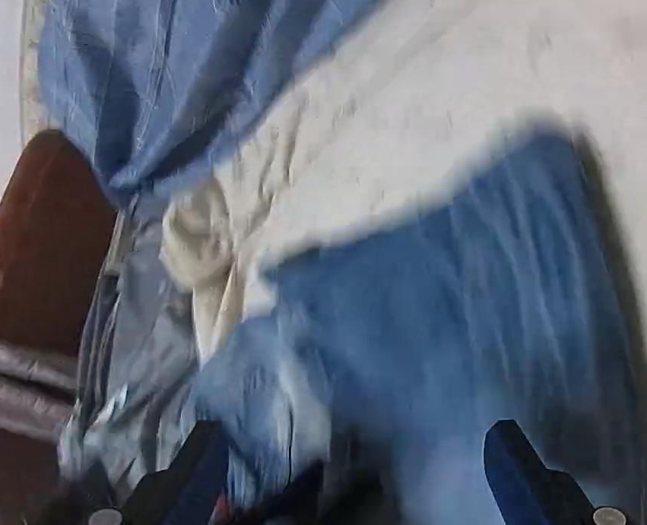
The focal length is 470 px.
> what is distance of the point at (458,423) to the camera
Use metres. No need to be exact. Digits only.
0.17
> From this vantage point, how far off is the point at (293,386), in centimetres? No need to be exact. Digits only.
30
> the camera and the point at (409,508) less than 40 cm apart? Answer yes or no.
yes
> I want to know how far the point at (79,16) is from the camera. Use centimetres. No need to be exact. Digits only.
53
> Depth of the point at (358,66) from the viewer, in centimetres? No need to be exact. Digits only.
39
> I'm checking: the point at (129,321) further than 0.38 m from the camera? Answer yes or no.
yes
